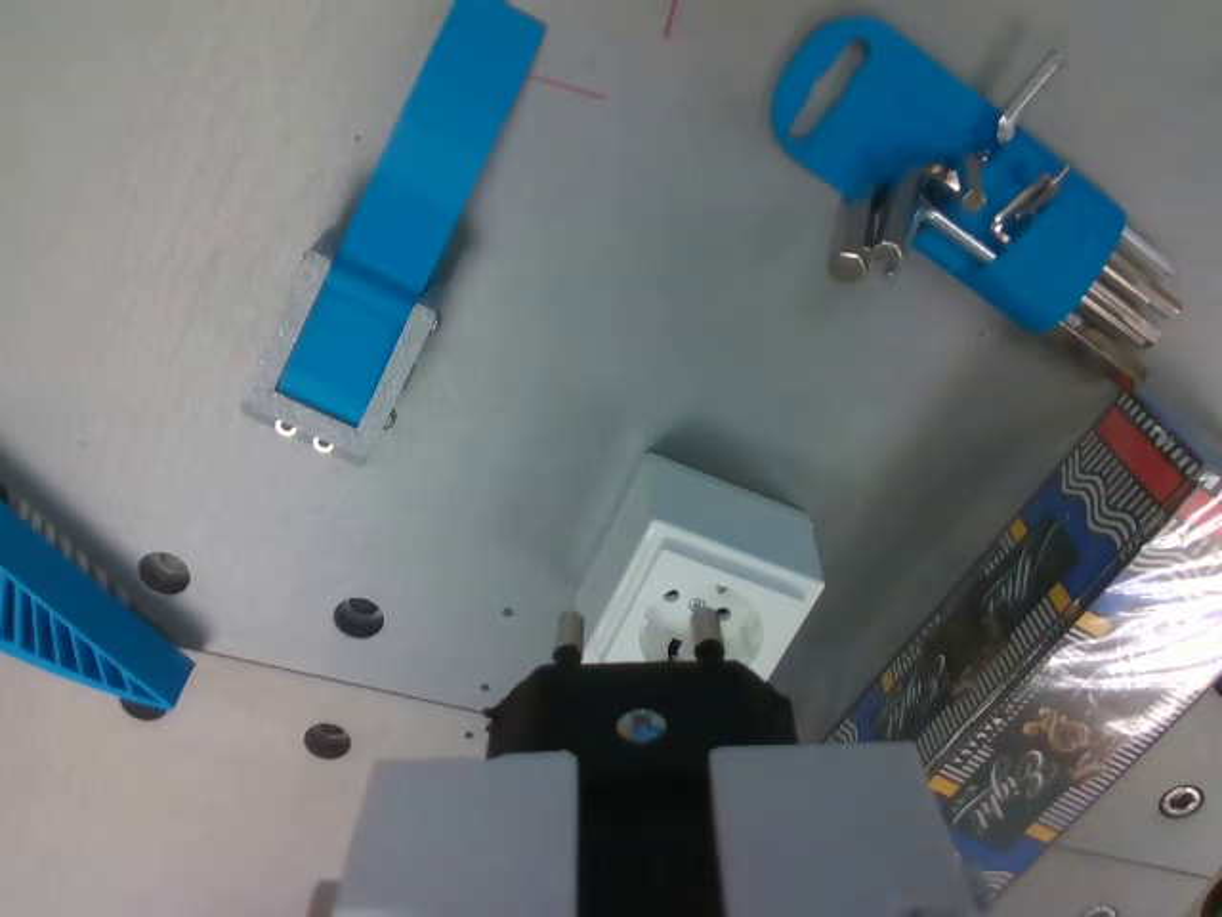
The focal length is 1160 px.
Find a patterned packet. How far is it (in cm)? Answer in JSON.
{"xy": [1068, 612], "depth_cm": 35.7}
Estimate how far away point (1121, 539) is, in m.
0.350
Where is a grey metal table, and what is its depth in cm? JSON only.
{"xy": [174, 211], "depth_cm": 35.2}
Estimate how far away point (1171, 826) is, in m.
0.478
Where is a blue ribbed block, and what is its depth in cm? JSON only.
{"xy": [77, 621], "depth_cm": 38.7}
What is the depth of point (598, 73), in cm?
33.5
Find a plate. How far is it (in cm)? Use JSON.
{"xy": [392, 239], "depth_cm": 32.5}
